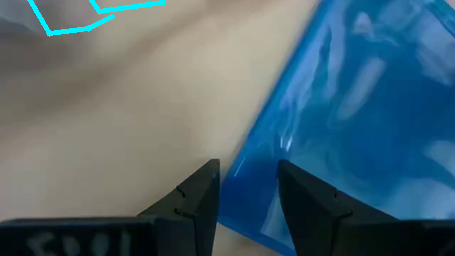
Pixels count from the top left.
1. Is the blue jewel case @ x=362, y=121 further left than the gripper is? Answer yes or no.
No
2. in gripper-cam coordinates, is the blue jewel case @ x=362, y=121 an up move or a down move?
Up
